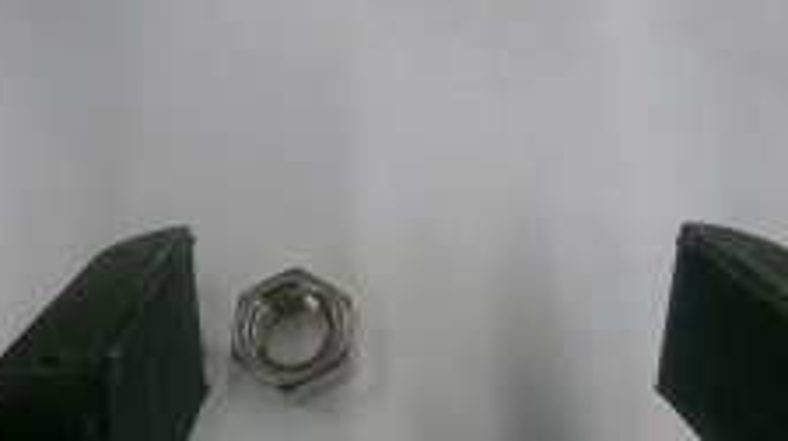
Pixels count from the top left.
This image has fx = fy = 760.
Q1. I'd like to know the width of the silver nut near (292, 292). [cm] Format: JSON
A1. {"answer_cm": 2.0}

